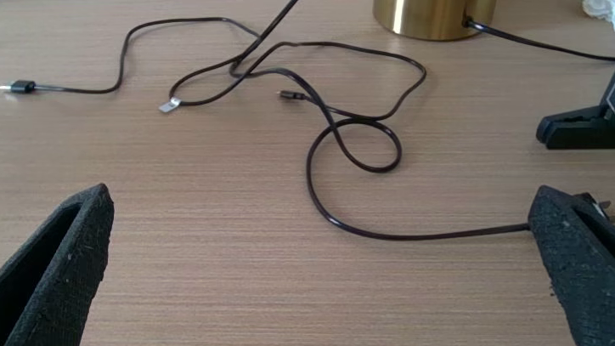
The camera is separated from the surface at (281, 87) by 483 mm.
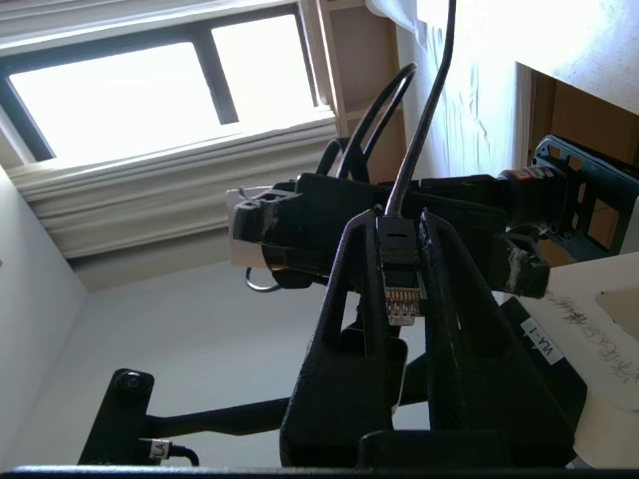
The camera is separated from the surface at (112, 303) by 3769 mm.
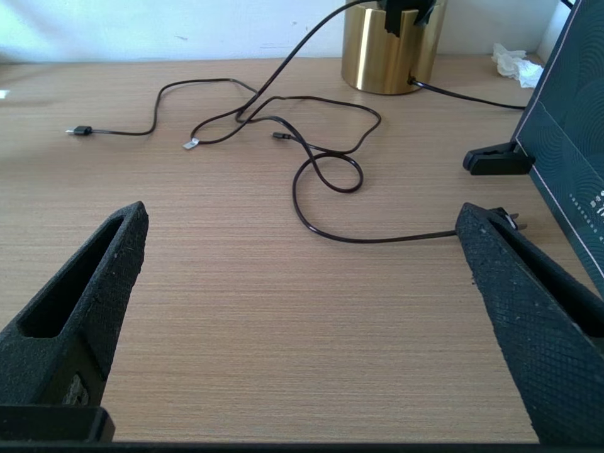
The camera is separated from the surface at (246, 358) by 283 mm.
